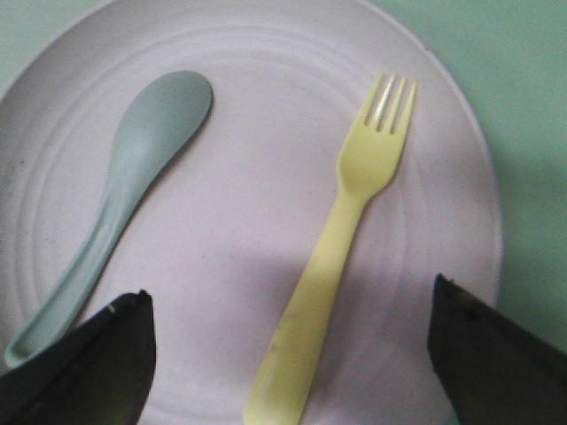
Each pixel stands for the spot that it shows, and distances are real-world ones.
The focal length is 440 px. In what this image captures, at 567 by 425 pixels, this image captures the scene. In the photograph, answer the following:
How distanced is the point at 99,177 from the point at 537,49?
8.48 inches

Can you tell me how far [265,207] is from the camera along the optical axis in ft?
0.658

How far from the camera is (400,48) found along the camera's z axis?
187 millimetres

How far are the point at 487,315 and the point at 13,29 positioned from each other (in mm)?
268

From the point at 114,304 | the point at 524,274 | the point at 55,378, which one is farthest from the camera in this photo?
the point at 524,274

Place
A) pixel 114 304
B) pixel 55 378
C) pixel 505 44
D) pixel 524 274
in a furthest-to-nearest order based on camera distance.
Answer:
pixel 505 44
pixel 524 274
pixel 114 304
pixel 55 378

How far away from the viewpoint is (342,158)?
19.9 cm

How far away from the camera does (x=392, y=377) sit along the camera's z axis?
0.560 ft

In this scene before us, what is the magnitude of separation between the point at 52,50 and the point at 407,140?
0.539 feet

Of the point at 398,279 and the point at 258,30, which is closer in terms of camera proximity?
the point at 398,279

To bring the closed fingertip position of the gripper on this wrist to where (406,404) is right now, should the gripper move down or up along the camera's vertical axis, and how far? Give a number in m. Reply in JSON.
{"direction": "down", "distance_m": 0.042}

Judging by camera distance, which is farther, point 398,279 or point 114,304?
point 398,279

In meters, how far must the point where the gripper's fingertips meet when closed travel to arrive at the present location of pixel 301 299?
0.067

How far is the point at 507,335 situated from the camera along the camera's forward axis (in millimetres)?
85

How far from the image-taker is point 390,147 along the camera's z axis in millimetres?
195

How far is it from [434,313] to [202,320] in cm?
11.2

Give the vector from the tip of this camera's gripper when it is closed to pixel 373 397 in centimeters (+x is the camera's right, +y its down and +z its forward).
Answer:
(3.3, 4.4, 5.4)

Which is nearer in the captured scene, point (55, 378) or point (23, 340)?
point (55, 378)

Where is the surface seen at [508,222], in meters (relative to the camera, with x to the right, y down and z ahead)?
(0.098, 0.009, 0.189)

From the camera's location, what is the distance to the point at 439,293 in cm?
10.9

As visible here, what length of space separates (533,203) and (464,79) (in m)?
0.064

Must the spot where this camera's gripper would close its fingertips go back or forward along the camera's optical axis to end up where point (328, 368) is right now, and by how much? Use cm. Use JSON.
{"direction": "forward", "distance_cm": 6.6}

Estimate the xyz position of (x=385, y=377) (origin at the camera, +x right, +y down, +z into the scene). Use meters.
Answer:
(0.041, 0.069, 0.172)

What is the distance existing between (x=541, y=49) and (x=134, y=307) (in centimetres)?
20.9

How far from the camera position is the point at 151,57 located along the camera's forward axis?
214 millimetres

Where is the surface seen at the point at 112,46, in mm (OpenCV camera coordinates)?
(-78, -72, 204)

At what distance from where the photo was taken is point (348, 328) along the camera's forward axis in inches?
7.29
